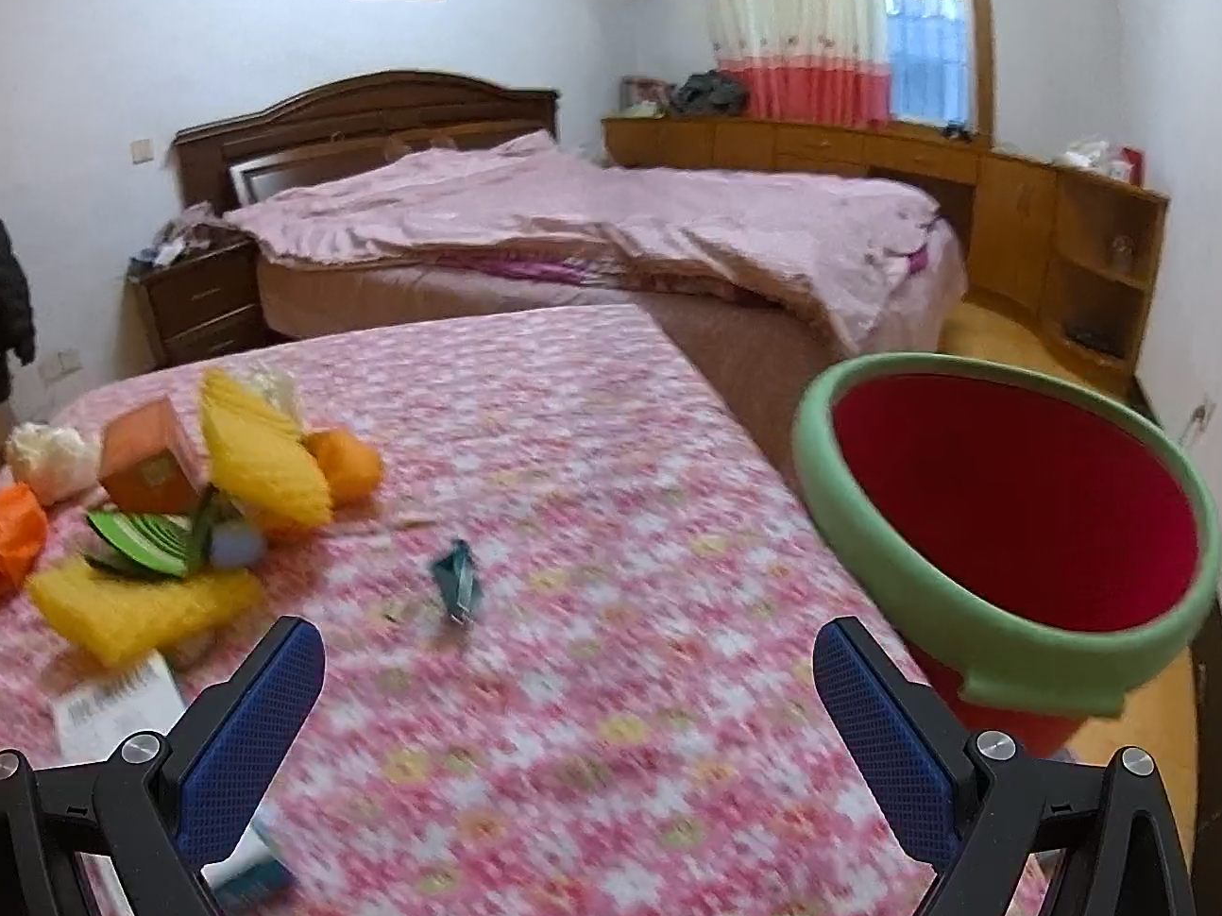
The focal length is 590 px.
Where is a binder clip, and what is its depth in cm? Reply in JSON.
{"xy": [456, 575], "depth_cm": 18.7}
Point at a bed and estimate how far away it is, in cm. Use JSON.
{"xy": [586, 231], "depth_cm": 98.2}
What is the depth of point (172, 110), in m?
1.50
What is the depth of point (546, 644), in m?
0.18
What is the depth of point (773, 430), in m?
0.79
